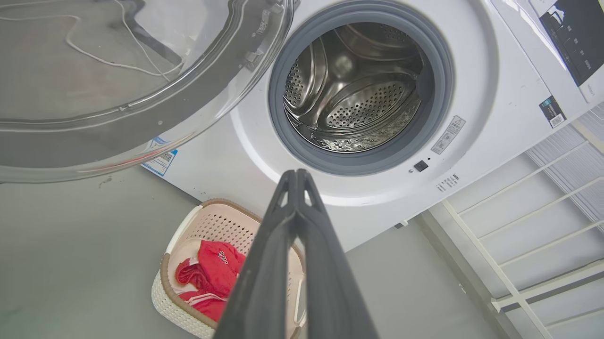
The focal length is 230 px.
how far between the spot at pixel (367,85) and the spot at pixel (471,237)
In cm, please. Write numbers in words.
One hundred forty-one centimetres.
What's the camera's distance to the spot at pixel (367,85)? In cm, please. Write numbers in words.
Seventy-nine centimetres.
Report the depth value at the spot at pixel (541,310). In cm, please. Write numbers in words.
One hundred twenty-three centimetres.
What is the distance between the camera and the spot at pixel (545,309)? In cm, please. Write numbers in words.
One hundred twenty-two centimetres.
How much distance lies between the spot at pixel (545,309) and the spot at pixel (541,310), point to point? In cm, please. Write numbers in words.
Two centimetres.
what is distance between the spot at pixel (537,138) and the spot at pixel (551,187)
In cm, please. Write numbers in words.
One hundred twenty-nine centimetres.
